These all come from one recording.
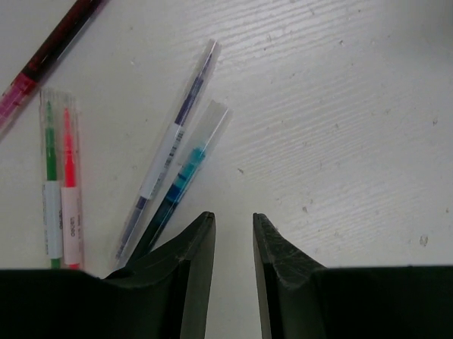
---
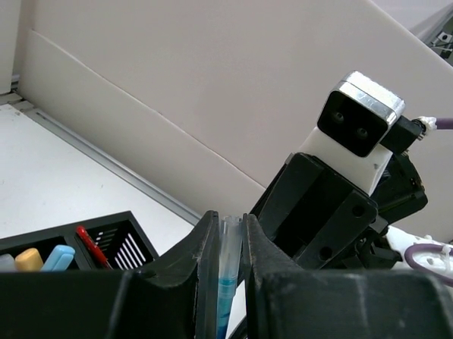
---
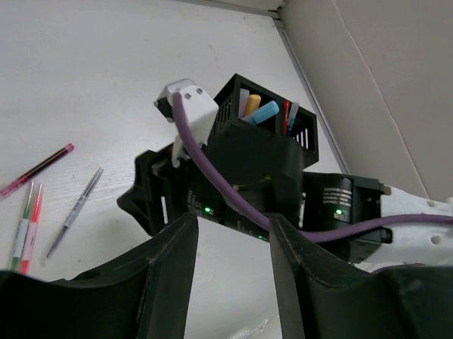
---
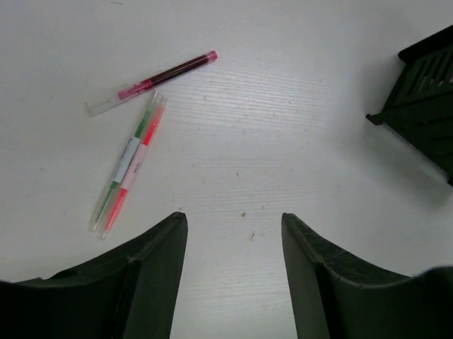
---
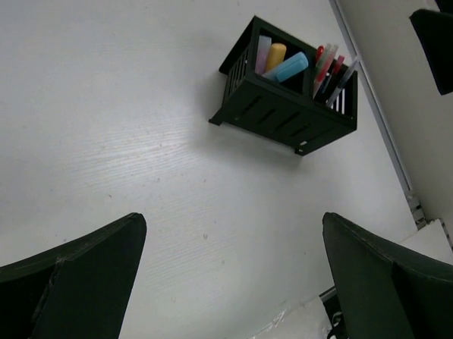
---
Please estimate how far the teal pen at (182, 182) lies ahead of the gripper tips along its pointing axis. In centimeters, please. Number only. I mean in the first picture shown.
4
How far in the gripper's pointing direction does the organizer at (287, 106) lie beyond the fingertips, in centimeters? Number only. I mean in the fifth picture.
26
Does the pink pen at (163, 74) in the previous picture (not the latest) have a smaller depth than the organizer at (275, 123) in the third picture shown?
Yes
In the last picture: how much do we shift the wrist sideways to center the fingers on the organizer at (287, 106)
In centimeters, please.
right by 7
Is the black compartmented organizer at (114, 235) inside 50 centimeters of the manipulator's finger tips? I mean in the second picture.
Yes
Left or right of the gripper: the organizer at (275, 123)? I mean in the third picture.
right
